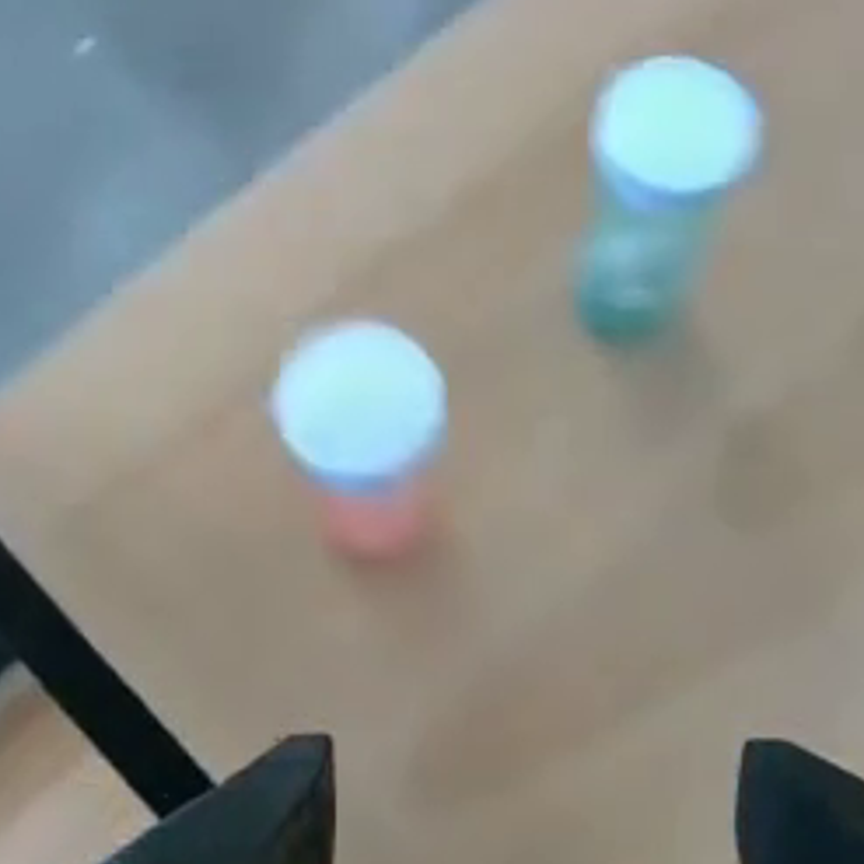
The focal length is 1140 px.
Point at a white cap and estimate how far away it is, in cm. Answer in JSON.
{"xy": [358, 400], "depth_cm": 18.0}
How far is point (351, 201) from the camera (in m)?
0.26
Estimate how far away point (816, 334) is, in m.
0.25
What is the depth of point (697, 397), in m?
0.25
